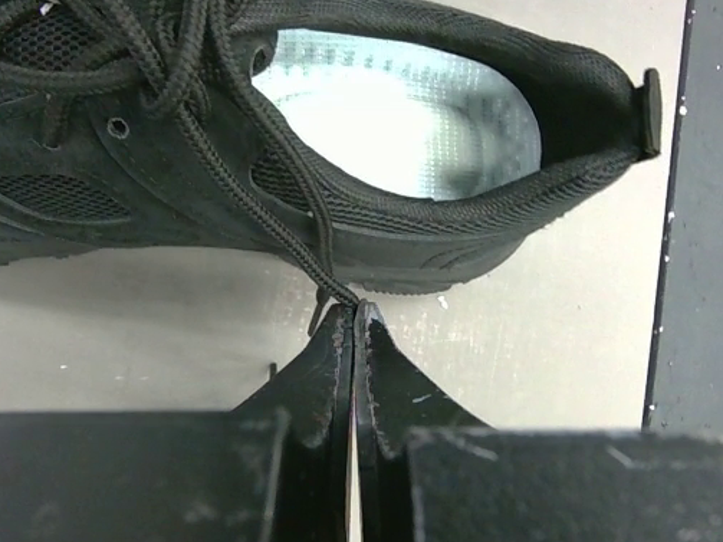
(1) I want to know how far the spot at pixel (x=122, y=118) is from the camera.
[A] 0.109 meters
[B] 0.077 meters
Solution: A
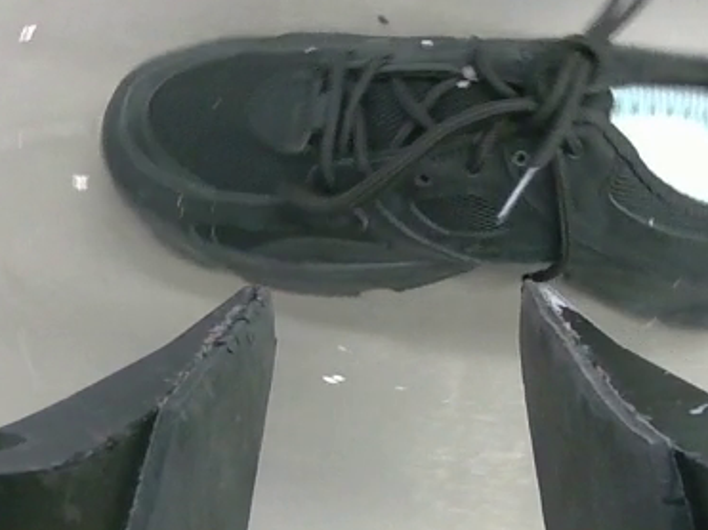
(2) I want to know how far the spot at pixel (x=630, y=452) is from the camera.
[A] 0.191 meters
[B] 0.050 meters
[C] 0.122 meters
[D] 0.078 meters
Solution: D
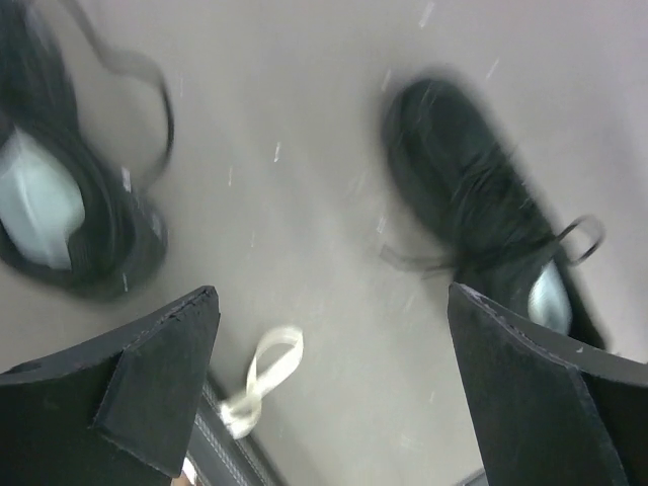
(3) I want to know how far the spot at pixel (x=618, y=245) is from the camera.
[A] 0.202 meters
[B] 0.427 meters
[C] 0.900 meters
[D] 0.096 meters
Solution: B
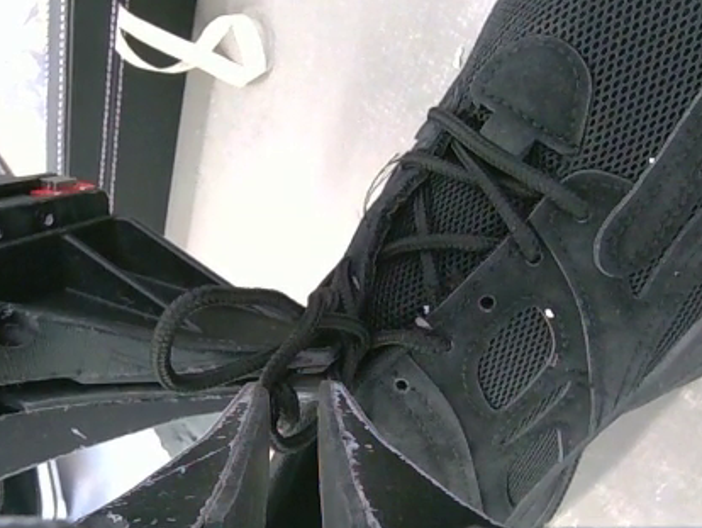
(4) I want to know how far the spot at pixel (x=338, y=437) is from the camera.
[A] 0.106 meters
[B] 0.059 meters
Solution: A
